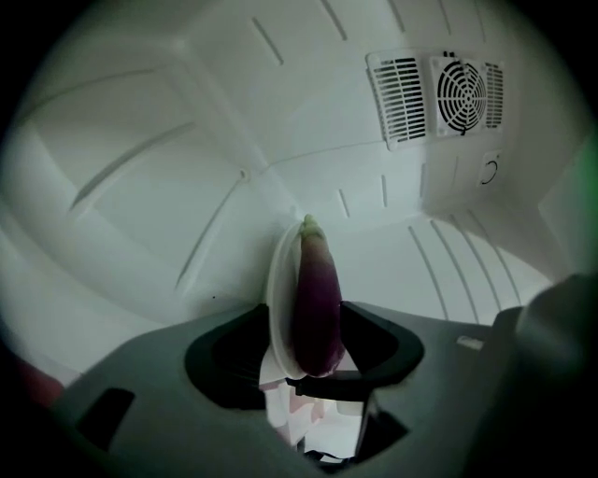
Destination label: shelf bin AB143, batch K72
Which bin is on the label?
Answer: The label gives bin AB143.
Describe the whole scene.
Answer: A wide-angle view looks into a white, fridge-like compartment with ridged walls and a round fan grille between slotted vents. In the foreground, a dark gripper holds a purple eggplant with a green top alongside a white oval dish. The corners of the image are dark.
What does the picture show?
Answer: A gripper holds an eggplant and a white oval dish inside what looks like an empty white fridge.
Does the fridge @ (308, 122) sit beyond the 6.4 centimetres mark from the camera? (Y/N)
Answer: Y.
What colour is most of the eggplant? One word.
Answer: Purple
